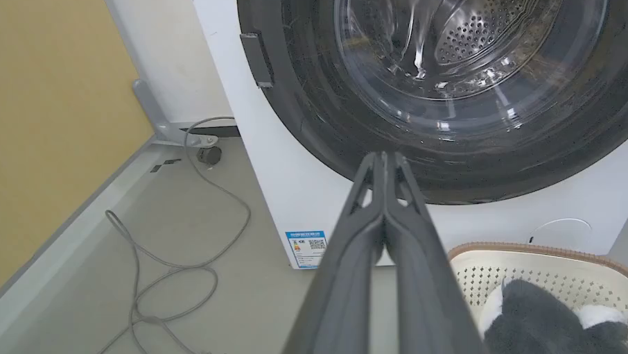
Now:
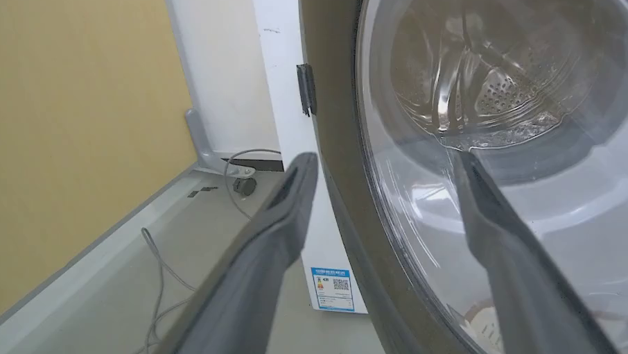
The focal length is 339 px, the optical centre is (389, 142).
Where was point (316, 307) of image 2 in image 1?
[296, 267]
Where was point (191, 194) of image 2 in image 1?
[154, 168]
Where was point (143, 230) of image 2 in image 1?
[107, 212]
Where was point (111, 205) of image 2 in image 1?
[68, 190]
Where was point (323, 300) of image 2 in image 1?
[302, 260]
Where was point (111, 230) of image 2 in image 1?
[74, 215]
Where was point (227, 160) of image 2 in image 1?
[186, 130]
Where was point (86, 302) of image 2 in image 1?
[61, 290]
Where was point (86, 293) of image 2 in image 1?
[60, 282]
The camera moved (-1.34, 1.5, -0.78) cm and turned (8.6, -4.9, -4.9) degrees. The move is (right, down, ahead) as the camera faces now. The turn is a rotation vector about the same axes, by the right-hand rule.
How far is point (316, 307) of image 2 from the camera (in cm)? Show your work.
In image 1: (296, 267)
Lens distortion: small
Without the rotation = (296, 267) rotated by (-8.6, 4.9, 4.9) degrees = (308, 317)
Disparity in y = 317 - 307 = 10 px
Pixels from centre = 317 - 142 = 175 px
Depth = (focal length × move down - pixels from centre × move ahead) / disparity = (339 × 1.5 - 175 × (-0.78)) / 10 = (508.5 - (-136.5)) / 10 = 645 / 10 = 64.5 cm
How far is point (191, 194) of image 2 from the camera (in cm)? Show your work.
In image 1: (154, 168)
Lens distortion: small
Without the rotation = (154, 168) rotated by (-8.6, 4.9, 4.9) degrees = (188, 199)
Disparity in y = 199 - 194 = 5 px, too small to triangulate
Depth ≈ 108.5 cm
